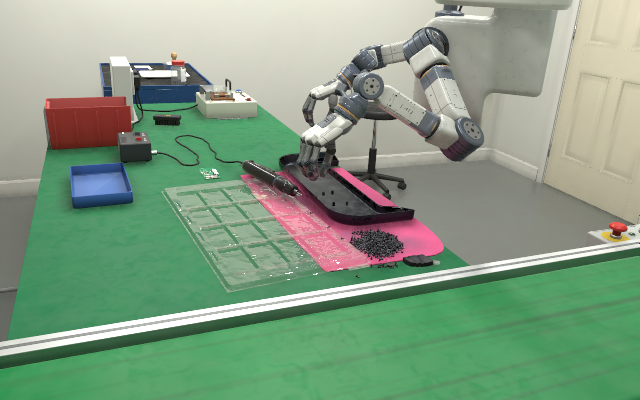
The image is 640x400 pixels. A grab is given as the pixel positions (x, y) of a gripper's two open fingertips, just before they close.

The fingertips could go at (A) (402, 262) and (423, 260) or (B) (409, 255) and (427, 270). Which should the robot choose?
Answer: B

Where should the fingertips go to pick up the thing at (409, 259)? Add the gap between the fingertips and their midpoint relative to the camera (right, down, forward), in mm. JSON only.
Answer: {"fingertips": [[404, 269], [426, 253]], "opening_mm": 89, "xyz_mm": [186, 120, 1069]}

